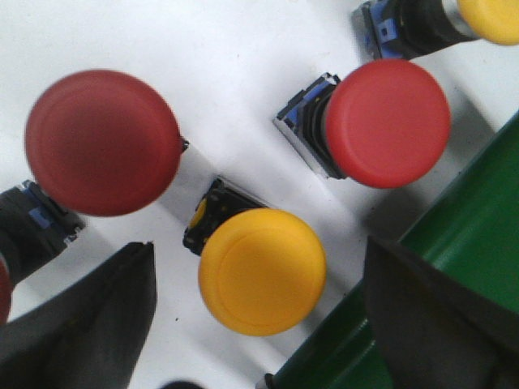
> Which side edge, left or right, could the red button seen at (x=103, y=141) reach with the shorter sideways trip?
left
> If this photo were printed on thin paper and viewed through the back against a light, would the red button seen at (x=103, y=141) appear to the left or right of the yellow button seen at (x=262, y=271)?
right
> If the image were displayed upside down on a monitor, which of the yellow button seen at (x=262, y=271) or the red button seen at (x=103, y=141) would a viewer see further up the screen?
the yellow button
